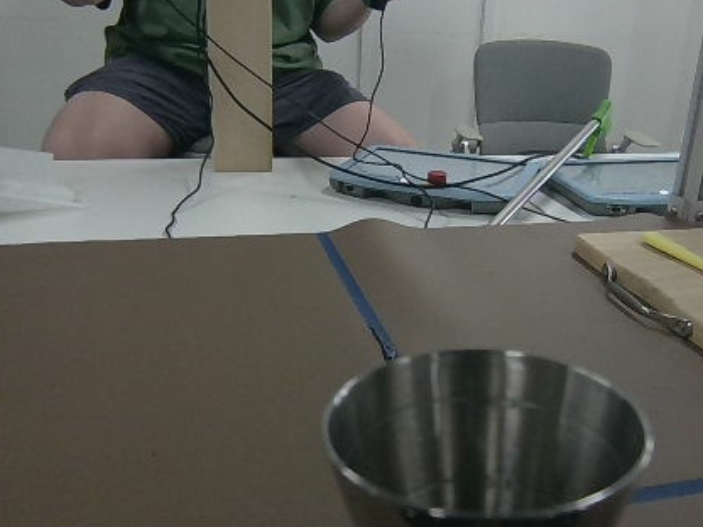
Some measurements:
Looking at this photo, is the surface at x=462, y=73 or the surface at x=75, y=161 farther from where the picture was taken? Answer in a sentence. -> Of the surface at x=462, y=73 and the surface at x=75, y=161, the one farther from the camera is the surface at x=462, y=73.
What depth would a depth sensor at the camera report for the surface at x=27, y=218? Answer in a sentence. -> The camera is separated from the surface at x=27, y=218 by 1.04 m.
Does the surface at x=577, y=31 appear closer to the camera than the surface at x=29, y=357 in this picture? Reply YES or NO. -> NO.
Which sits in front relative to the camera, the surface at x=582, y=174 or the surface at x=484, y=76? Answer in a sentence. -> Weighing the surface at x=582, y=174 against the surface at x=484, y=76 for camera distance, the nearer is the surface at x=582, y=174.
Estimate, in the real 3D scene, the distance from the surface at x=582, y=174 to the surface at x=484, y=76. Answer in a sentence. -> The vector from the surface at x=582, y=174 to the surface at x=484, y=76 has a length of 1.20 m.
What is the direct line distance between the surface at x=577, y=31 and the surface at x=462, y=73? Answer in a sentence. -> Measured in 3D, the distance from the surface at x=577, y=31 to the surface at x=462, y=73 is 0.46 m.
